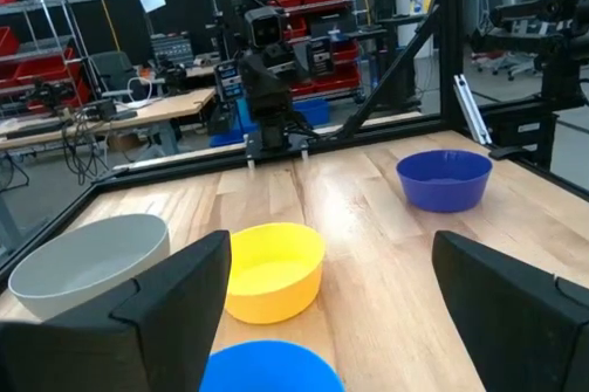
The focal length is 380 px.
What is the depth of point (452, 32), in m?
0.674
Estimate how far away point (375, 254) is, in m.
0.418
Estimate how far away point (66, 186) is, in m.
3.405
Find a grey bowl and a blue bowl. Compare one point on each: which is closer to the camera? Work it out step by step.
Grey bowl: at (95, 256), depth ≈ 46.0 cm
Blue bowl: at (465, 167), depth ≈ 51.1 cm
Compare the depths: 46.0 < 51.1
Answer: grey bowl
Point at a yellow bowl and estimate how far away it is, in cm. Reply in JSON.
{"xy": [278, 249], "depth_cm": 41.5}
